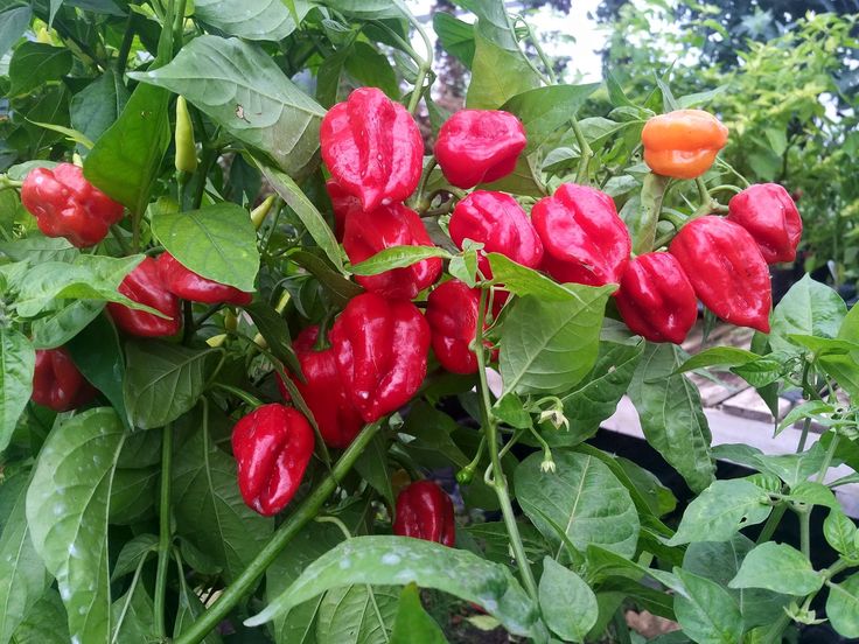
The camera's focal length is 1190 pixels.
Question: Is the green leaf at (411, 569) farther from the camera than the green stem at (495, 459)? Answer yes or no.
Answer: No.

Question: please estimate depth for the orange pepper at (683, 142)
Round it.
Answer: Roughly 51cm from the viewpoint.

Question: Which one is less deep in the scene, the spot at pixel (362, 78) or the spot at pixel (482, 228)?
Answer: The spot at pixel (482, 228).

Question: what is distance of the spot at pixel (504, 153) to the camera
Round it.
Answer: It's about 48cm away.

Question: What's the distance from my viewpoint to the red chili pepper at (381, 352)? Round it.
Answer: That's 48cm.

Question: Estimate the distance between the camera and the spot at pixel (67, 204). Round it.
Answer: Around 46cm.

